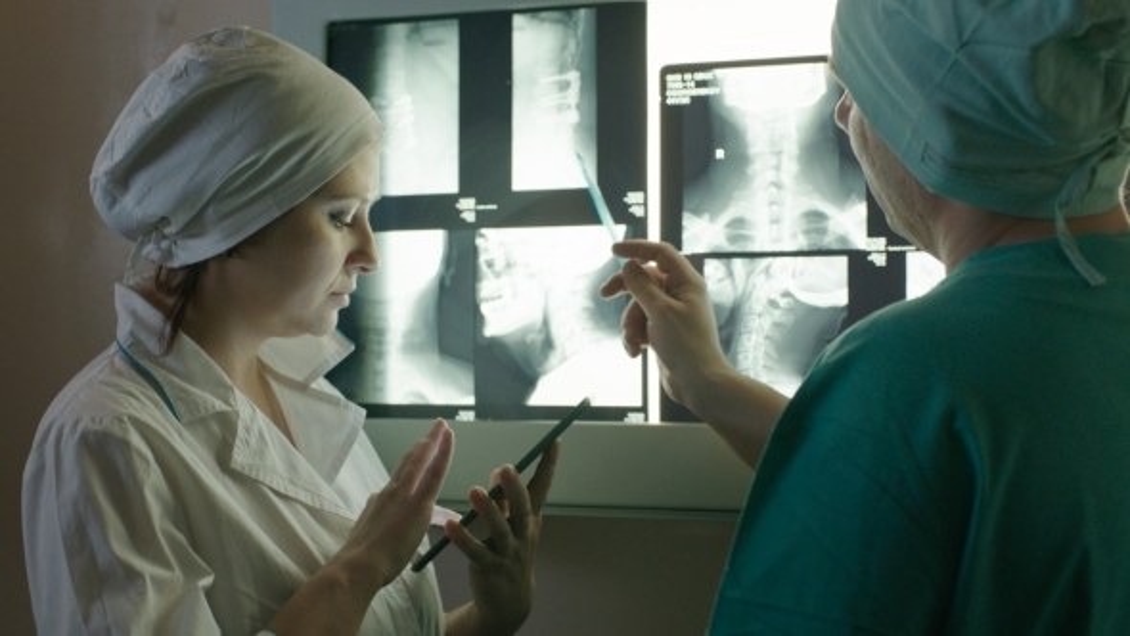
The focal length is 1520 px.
Question: Does the cervical spine x-ray seen at column 500, row 209 appear closer to the camera than the white surgical cap seen at column 225, row 146 in this picture?
(A) No
(B) Yes
Answer: (A)

Question: What distance separates the point at column 518, row 420 from the camera?
(A) 1.62 metres
(B) 1.13 metres
(C) 0.78 metres
Answer: (A)

Question: Using depth, how far is the white surgical cap seen at column 225, row 146 from the cervical spine x-ray seen at column 500, row 209?
(A) 0.71 metres
(B) 0.40 metres
Answer: (B)

Question: Estimate the camera's range to the point at column 462, row 204.
(A) 4.02 metres
(B) 2.57 metres
(C) 1.64 metres
Answer: (C)

Question: what is distance between the point at column 518, row 420 and the point at column 803, row 129
(A) 0.43 metres
(B) 2.03 metres
(C) 0.93 metres
Answer: (A)

